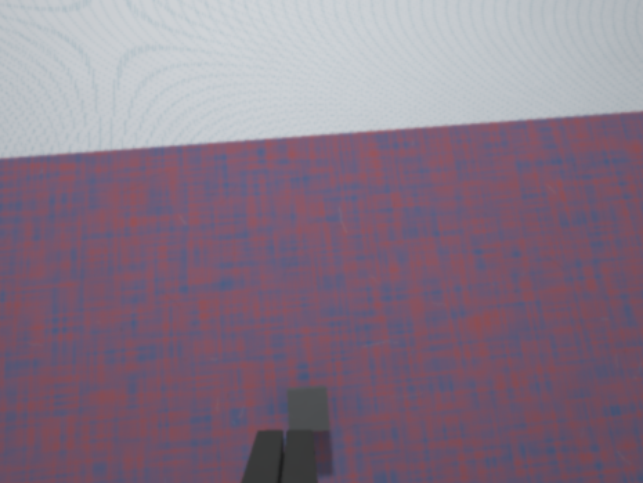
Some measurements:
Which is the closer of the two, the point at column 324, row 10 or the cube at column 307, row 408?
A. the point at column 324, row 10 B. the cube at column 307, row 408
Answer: B
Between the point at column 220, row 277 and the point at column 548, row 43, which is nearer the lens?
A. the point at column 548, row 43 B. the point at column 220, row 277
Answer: B
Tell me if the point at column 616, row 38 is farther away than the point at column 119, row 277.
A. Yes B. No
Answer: A
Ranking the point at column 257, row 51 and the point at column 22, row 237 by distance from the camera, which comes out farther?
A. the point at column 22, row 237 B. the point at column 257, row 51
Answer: B
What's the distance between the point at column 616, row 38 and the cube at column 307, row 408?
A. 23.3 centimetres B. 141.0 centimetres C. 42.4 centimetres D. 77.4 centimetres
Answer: B
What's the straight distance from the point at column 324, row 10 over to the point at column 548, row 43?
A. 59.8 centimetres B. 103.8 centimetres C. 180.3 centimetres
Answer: A
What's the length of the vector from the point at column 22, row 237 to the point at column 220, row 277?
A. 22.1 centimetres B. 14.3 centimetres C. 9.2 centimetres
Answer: B
